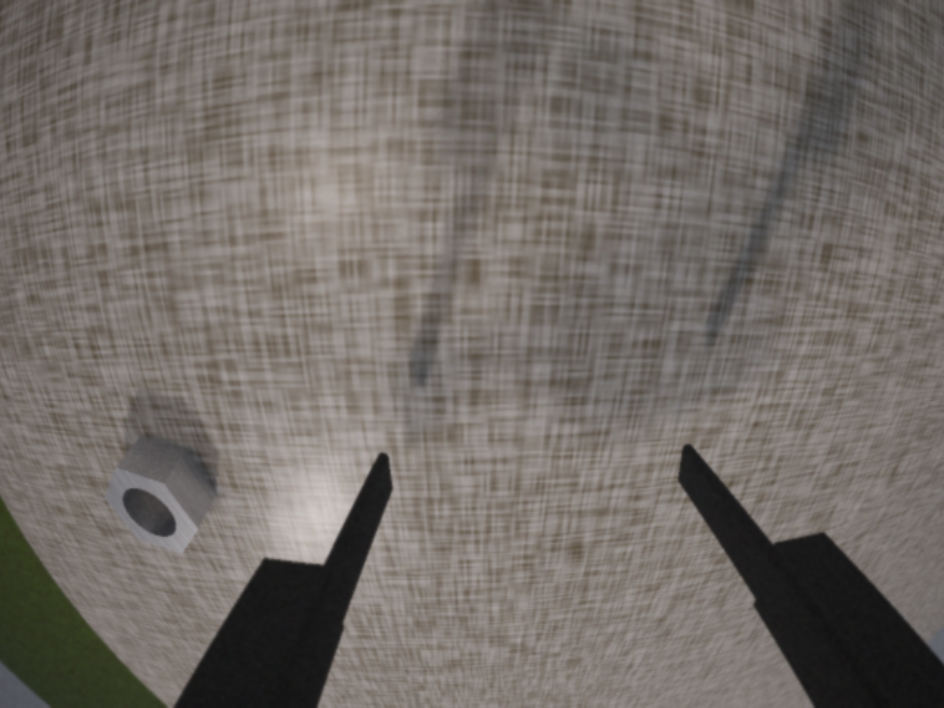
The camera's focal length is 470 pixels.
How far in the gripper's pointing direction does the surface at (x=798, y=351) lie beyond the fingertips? Roughly 2.9 centimeters.
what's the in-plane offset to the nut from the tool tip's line Adjust 12.7 centimeters left and 0.9 centimeters down.
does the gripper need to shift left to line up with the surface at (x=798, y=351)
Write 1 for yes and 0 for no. 0
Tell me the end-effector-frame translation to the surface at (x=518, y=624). Roughly 0.3 centimeters left, 11.6 centimeters down and 4.7 centimeters forward.
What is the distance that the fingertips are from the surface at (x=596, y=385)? 3.6 centimeters from the fingertips.
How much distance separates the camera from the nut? About 12.8 centimeters.
